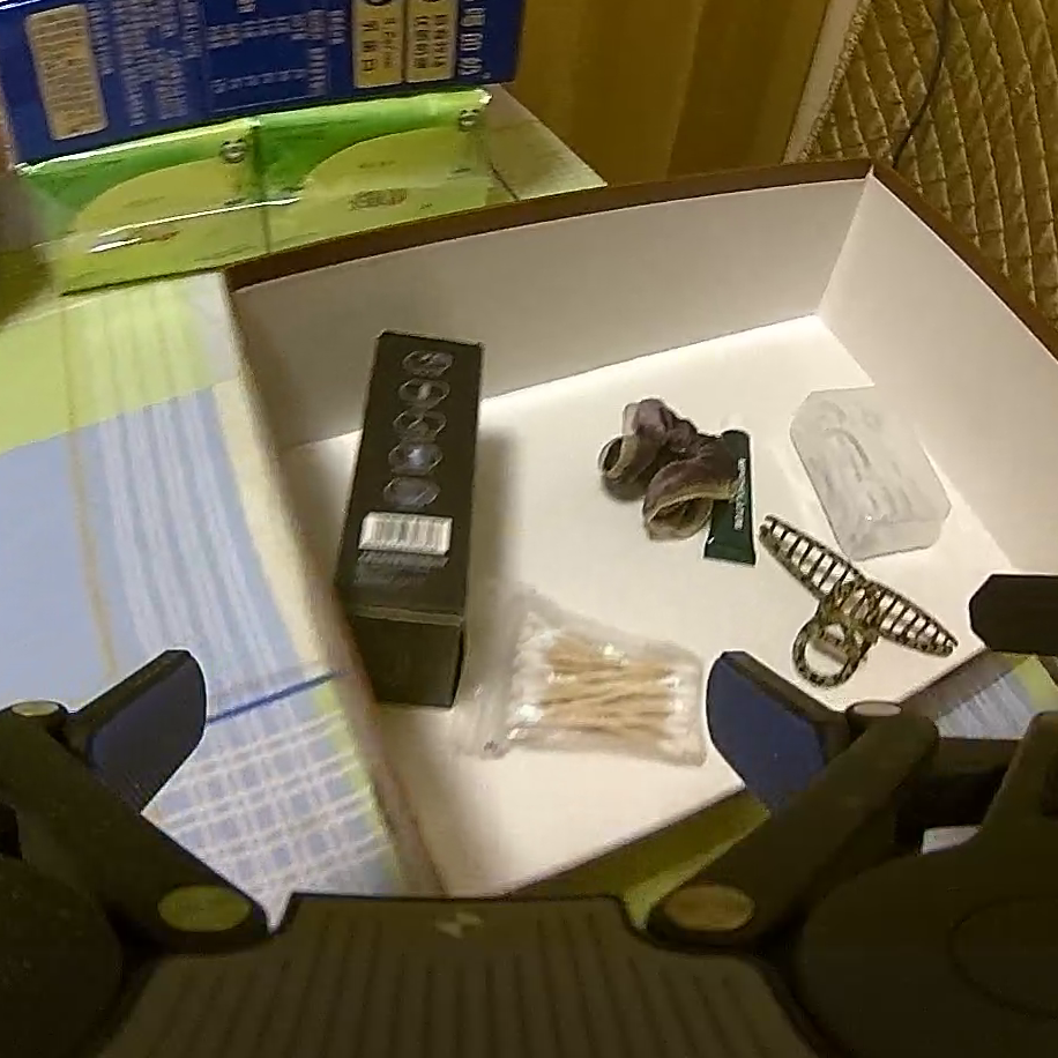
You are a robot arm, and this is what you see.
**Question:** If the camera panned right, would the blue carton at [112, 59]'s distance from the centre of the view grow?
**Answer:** Yes

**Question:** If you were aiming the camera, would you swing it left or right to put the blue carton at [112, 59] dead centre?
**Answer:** Left

